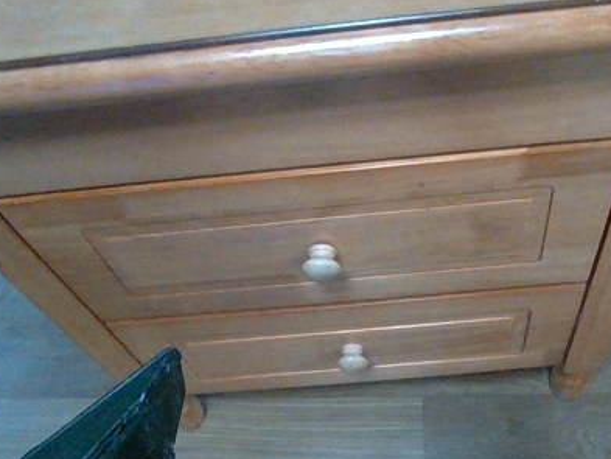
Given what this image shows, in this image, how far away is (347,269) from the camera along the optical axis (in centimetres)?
43.3

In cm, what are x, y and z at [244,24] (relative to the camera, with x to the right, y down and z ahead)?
(-2.7, -9.4, 28.7)

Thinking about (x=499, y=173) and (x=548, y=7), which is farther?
(x=499, y=173)

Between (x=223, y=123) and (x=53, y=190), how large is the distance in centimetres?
12.4

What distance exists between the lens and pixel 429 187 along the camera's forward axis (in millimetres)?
361

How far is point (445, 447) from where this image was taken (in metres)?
0.636

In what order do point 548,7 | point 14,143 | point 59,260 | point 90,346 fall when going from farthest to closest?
point 90,346, point 59,260, point 14,143, point 548,7

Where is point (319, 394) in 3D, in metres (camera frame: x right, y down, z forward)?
(0.017, 0.186, 0.701)

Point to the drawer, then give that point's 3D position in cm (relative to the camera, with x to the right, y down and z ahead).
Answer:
[190,241], at (-7.4, 0.8, 41.3)

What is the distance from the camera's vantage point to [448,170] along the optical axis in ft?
1.145

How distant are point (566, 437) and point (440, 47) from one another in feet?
1.647

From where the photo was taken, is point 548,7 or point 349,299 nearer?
point 548,7

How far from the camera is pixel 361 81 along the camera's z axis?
0.299 meters

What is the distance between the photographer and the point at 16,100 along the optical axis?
0.305m

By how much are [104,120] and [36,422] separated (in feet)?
1.816

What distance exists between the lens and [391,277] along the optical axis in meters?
0.441

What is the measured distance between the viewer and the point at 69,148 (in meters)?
0.348

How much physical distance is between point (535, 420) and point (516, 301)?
23.5 cm
